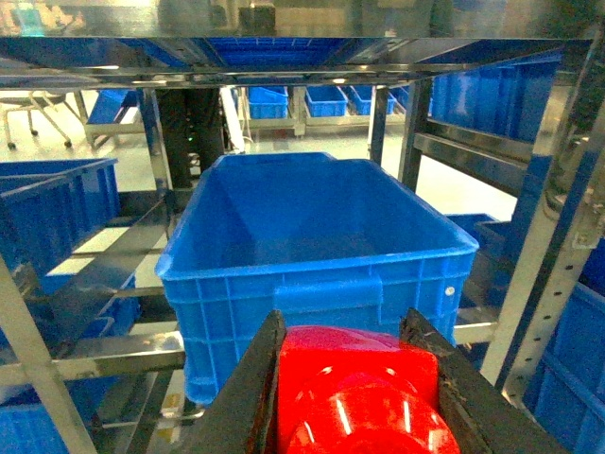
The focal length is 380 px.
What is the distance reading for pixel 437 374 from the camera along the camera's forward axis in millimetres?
74

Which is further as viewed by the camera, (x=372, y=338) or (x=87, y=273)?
(x=87, y=273)

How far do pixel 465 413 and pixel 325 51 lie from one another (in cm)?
57.1

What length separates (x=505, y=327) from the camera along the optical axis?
568mm

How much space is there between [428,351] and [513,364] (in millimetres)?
715

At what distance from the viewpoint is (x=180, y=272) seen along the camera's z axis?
13.93 inches

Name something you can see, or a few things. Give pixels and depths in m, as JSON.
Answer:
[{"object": "small glossy red plastic block", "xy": [355, 392], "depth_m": 0.066}]

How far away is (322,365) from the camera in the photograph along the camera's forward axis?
0.07 m

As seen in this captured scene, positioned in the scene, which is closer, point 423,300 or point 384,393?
point 384,393

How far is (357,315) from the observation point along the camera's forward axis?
391mm

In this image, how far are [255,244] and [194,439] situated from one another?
28.07 inches

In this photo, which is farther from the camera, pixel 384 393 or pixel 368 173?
pixel 368 173

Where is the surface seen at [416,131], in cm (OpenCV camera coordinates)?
(31.3, -30.1, 109.5)

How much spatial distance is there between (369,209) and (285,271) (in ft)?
1.40

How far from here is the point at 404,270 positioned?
0.38 m

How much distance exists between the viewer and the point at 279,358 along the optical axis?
7.5cm

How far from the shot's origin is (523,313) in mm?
602

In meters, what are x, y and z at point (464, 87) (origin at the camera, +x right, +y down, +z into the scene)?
(0.400, -0.380, 0.967)
